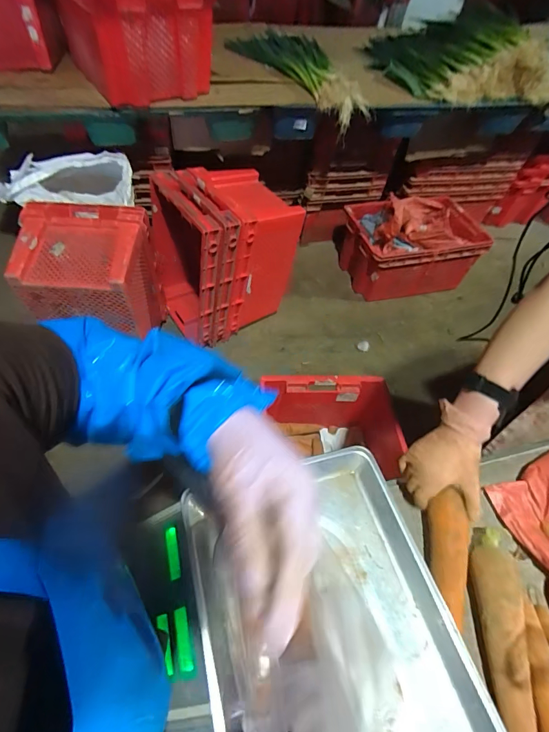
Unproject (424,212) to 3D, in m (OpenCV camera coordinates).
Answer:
(0.829, -0.877, 2.173)

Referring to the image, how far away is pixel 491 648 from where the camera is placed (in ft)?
1.618

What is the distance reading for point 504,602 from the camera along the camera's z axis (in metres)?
0.513

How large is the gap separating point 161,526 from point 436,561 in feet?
1.237

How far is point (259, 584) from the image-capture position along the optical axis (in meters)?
0.227

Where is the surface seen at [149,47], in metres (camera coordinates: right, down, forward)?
(-0.419, -1.057, 1.151)

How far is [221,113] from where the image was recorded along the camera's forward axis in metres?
1.383

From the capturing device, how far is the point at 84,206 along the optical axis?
1241 millimetres

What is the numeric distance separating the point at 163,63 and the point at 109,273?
0.776 m

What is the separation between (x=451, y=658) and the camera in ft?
1.324

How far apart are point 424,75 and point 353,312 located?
1103 mm

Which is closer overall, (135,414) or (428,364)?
(135,414)

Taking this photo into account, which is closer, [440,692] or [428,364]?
[440,692]

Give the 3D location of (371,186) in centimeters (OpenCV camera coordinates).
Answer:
(51.8, -99.1, 207.1)

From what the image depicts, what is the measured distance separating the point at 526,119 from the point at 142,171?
5.892 ft

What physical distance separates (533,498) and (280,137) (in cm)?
155.1

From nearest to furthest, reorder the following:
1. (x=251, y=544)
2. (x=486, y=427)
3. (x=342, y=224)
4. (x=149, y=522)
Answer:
(x=251, y=544) < (x=149, y=522) < (x=486, y=427) < (x=342, y=224)

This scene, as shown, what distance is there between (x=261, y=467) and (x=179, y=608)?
289mm

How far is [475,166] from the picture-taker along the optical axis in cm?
209.1

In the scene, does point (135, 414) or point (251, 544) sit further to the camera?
point (135, 414)

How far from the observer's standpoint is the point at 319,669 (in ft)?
1.017

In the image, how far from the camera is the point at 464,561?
538 mm

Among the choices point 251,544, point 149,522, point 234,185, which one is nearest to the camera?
point 251,544
